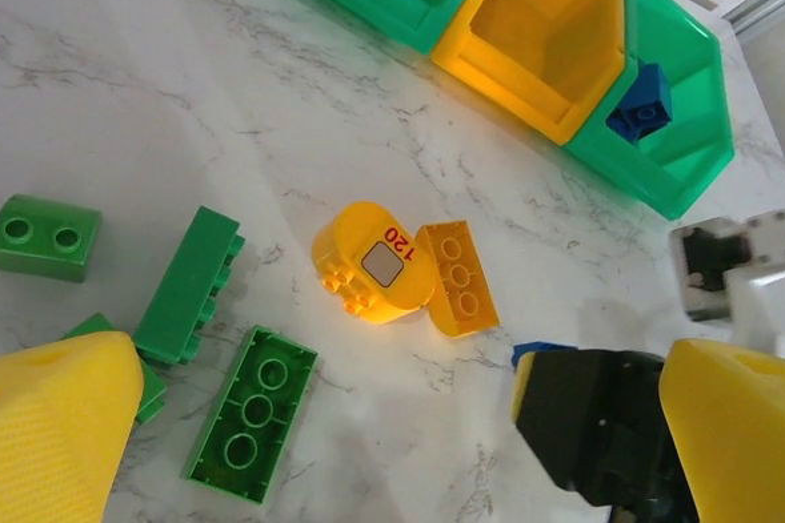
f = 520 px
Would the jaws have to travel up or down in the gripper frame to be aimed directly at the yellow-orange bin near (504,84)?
Move down.
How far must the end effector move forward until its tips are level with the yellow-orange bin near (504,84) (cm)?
The yellow-orange bin near (504,84) is 28.4 centimeters ahead.
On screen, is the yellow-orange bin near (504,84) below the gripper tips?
No.
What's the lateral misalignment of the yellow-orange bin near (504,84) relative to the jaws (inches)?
2.7 inches right.
